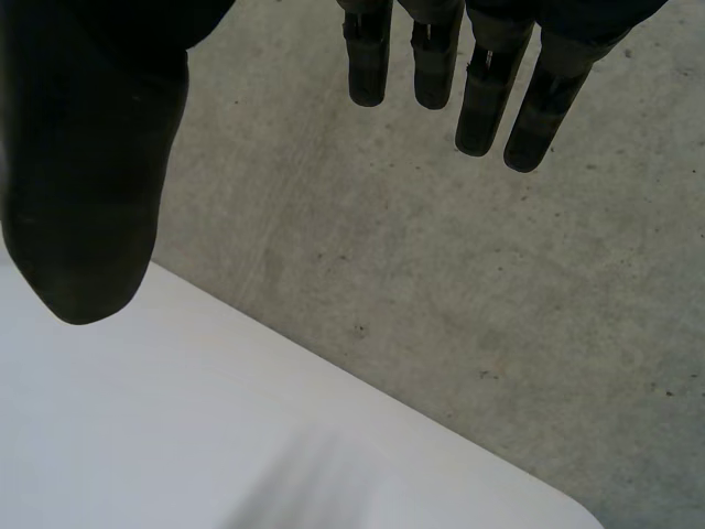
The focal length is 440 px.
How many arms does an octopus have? Eight
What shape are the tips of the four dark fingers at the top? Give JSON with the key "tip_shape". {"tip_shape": "rounded"}
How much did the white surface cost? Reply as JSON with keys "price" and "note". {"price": null, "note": "can't tell from the photo"}
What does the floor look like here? Grey, speckled, concrete-like
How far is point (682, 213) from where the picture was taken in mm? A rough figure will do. 578 millimetres
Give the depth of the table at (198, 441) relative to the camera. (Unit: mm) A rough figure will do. 425 millimetres
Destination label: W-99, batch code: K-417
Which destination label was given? W-99
